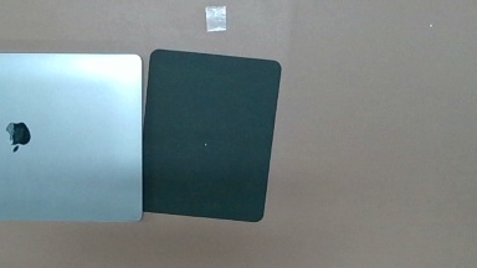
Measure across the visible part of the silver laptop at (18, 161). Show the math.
Real size ≈ 20.9 cm
Endpoints: (18, 219), (19, 54)
Size in pixels = √((19 - 18)² + (219 - 54)²) = 165 px
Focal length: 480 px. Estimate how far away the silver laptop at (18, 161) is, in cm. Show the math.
Depth = focal length · real size / size in pixels = 480 · 20.9 / 165 = 60.8 cm
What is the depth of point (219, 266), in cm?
63.0
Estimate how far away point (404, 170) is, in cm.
61.4
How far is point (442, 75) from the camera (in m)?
0.60
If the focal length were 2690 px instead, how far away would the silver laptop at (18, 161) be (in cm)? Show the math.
Depth = focal length · real size / size in pixels = 2690 · 20.9 / 165 = 340.7 cm
